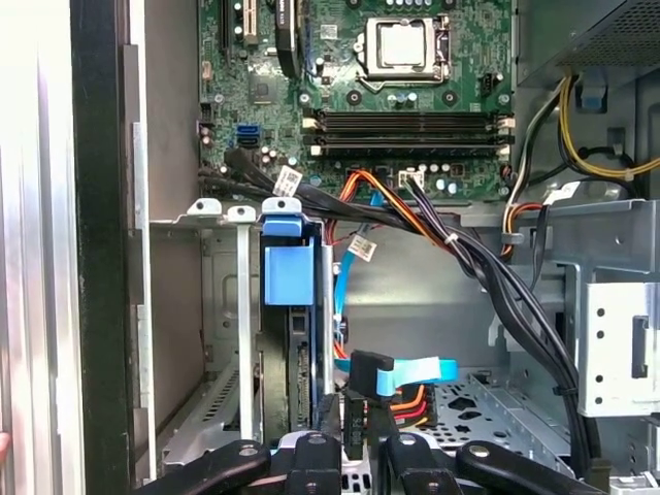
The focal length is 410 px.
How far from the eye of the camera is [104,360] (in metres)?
0.165

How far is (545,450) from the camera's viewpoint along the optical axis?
219 mm

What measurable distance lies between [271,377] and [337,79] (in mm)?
233

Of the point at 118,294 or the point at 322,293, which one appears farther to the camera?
the point at 322,293

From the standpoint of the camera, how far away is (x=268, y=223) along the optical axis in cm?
17.7

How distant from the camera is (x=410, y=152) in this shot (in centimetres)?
30.2

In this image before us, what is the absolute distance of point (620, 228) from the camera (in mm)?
205

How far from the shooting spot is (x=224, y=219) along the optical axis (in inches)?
7.57

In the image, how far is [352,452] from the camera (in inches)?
6.17

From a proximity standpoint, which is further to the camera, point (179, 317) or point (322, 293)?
point (179, 317)

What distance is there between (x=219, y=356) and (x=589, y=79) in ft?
1.209

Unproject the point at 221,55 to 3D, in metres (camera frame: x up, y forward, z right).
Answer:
(0.153, 0.314, -0.085)

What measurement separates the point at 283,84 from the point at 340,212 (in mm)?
127

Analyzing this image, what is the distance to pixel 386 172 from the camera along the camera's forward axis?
294mm

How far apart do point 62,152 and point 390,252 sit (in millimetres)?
284

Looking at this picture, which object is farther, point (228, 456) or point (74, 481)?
point (74, 481)

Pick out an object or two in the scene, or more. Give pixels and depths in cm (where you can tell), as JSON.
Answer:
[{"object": "blue ribbon cable", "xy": [406, 372]}, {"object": "disk", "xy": [287, 273], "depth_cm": 18.3}]

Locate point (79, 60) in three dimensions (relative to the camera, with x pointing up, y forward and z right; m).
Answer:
(0.076, 0.160, -0.099)
